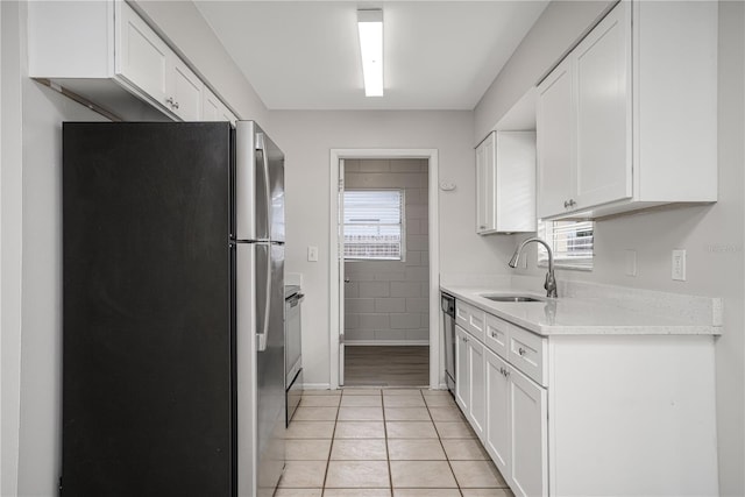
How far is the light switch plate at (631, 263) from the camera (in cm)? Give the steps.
Edge pixels: (630, 249), (630, 276)
Real size ≈ 12.5 cm
Apparent size = 276 − 249 = 27 px
Focal length ≈ 440 px
Depth = focal length × real size / apparent size = 440 × 12.5 / 27 = 203.7 cm
